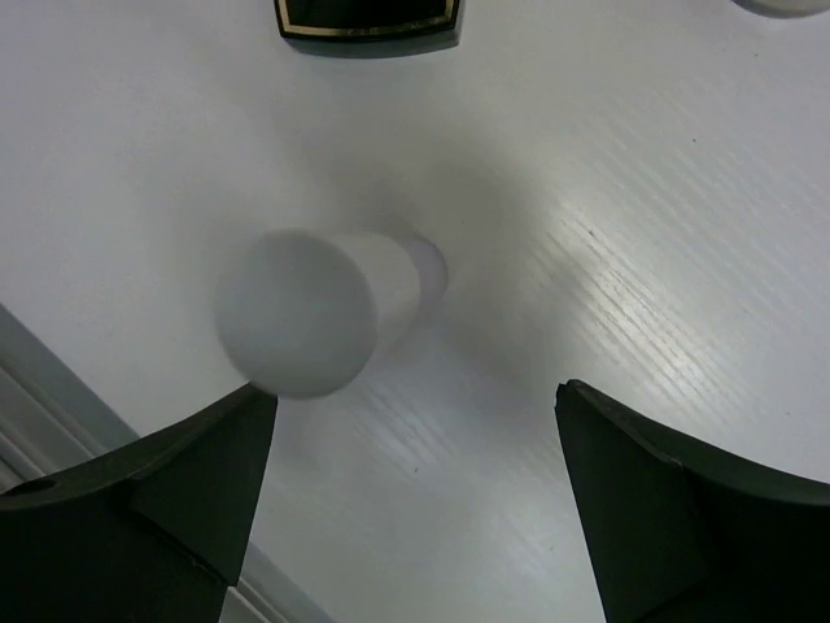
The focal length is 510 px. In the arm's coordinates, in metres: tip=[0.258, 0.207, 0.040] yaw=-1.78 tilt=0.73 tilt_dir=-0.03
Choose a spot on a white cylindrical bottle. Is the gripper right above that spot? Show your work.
White cylindrical bottle: at (324, 304)
Spot straight below the gripper: (438, 352)
Error right in the picture ≈ -0.008 m
Error up in the picture ≈ 0.032 m
Picture right, in the arm's axes = (cos(yaw), sin(yaw)) = (cos(-1.78), sin(-1.78)) = (-0.208, -0.978)
Picture up, in the arm's axes = (-sin(yaw), cos(yaw)) = (0.978, -0.208)
Move = error right × picture right + error up × picture up = -0.008 × (-0.208, -0.978) + 0.032 × (0.978, -0.208) = (0.033, 0.001) m
Goal = tip + move = (0.258, 0.207) + (0.033, 0.001) = (0.291, 0.208) m
Distance to move = √(0.033² + 0.001²) = 0.033 m
Lined up (within 0.02 m)? 0.033 ≥ 0.02, so no
